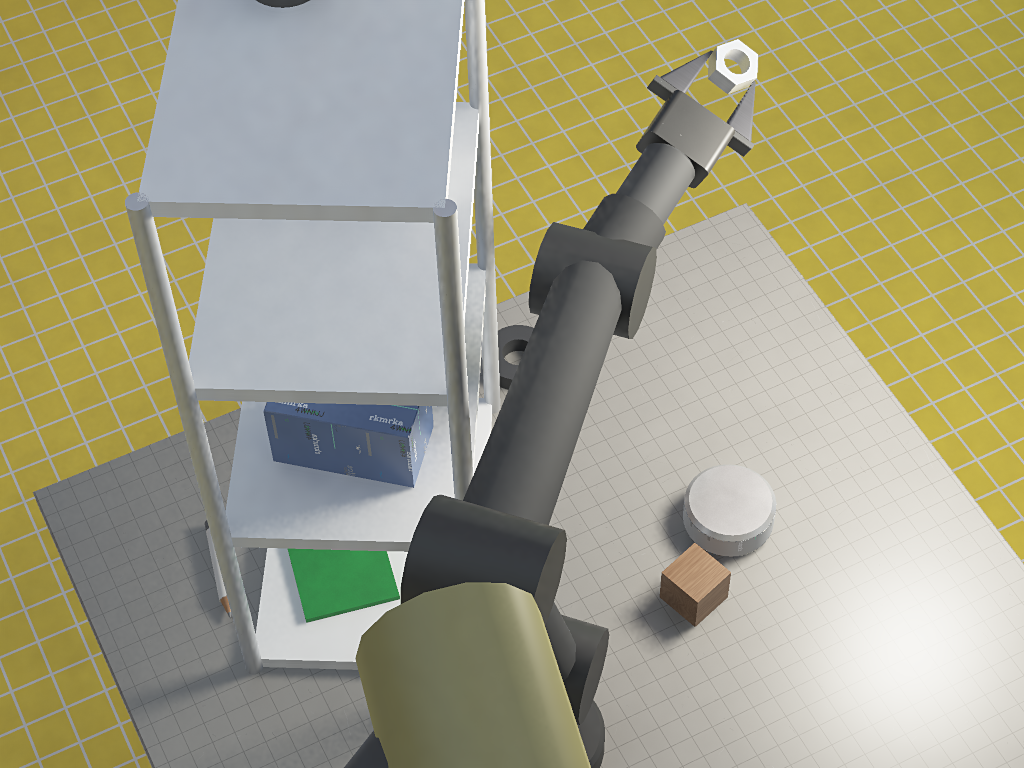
In this picture, how far from the camera is the surface at (295, 401)? A rough figure will do.
Answer:
148 cm
what depth is the nut at (735, 54) at
A rough figure will do.
Answer:
178 cm
Taking depth into account, what's the distance between the cube at (695, 584) and the nut at (735, 54)? A rough figure will do.
Answer:
47 cm
